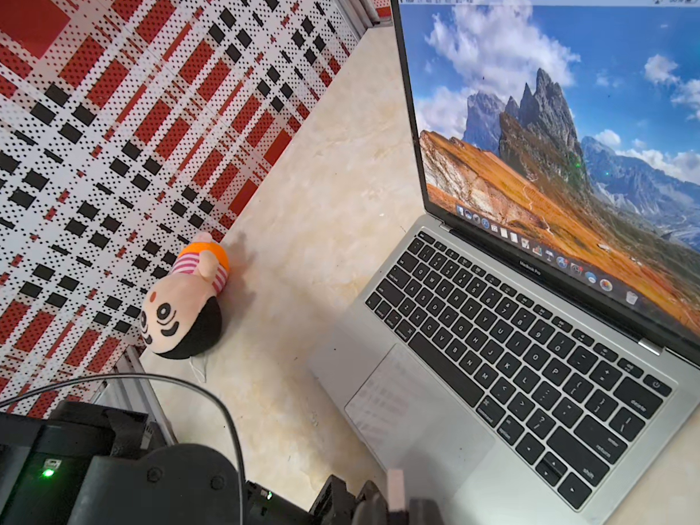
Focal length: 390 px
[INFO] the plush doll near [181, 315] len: 17.1 cm
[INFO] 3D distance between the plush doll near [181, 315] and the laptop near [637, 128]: 52.6 cm
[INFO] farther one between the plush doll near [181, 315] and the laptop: The plush doll
